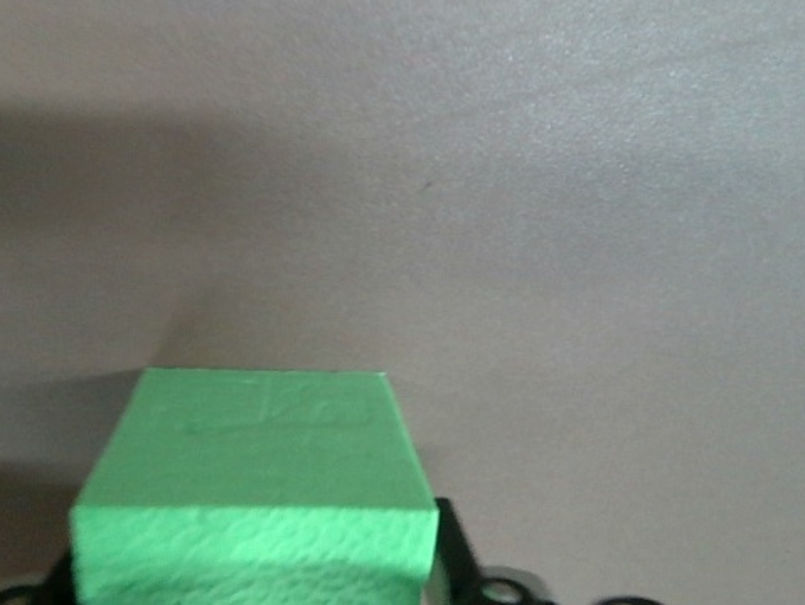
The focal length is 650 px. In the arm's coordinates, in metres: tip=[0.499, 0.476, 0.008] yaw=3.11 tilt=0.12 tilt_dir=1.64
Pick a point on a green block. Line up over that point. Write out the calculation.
Green block: pixel (255, 530)
Spot straight below the gripper: (277, 500)
Gap right in the picture ≈ 0.000 m
Gap up in the picture ≈ 0.033 m (measured in the arm's xy plane; from this camera angle, the point appears below the landing spot)
Picture right, in the arm's axes = (cos(yaw), sin(yaw)) = (cos(3.11), sin(3.11)) = (-1.000, 0.032)
Picture up, in the arm's axes = (-sin(yaw), cos(yaw)) = (-0.032, -1.000)
Move = gap right × picture right + gap up × picture up = 0.000 × (-1.000, 0.032) + 0.033 × (-0.032, -1.000) = (-0.001, -0.033) m
Target = tip + move = (0.499, 0.476) + (-0.001, -0.033) = (0.498, 0.443) m
Distance to move = √((-0.001)² + (-0.033)²) = 0.033 m
Lined up already (within 0.02 m)? 0.033 ≥ 0.02, so no
